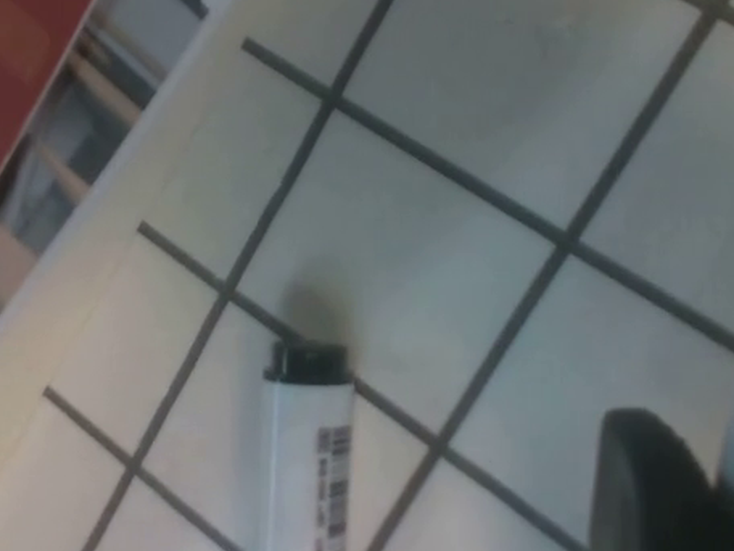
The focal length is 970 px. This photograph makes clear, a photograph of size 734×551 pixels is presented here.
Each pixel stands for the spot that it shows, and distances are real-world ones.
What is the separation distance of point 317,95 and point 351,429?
0.063 m

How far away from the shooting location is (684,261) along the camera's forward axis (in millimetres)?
157

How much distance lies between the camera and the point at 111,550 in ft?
0.667

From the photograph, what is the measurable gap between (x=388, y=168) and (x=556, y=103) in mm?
32

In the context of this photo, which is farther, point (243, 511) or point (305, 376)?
point (243, 511)

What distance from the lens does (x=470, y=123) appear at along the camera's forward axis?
0.172 meters

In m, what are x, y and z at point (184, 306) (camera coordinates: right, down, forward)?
(-0.037, 0.006, 0.196)

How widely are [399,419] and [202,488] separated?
4.6cm

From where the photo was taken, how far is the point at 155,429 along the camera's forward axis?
19.9 cm

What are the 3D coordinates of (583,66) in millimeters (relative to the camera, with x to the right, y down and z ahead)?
(36, -35, 164)

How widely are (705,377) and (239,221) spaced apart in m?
0.091

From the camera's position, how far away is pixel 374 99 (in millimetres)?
180

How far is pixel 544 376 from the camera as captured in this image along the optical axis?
166 mm

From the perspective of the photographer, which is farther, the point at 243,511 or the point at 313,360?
the point at 243,511

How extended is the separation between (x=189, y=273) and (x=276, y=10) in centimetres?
5.4

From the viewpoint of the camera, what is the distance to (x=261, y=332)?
0.189m

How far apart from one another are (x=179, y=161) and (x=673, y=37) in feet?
0.316

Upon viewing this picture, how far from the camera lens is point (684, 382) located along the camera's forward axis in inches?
6.18

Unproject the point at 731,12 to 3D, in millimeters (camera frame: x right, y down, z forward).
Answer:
(57, -41, 155)

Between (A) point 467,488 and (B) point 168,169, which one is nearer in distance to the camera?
(A) point 467,488

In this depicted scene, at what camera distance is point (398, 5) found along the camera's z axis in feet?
0.584
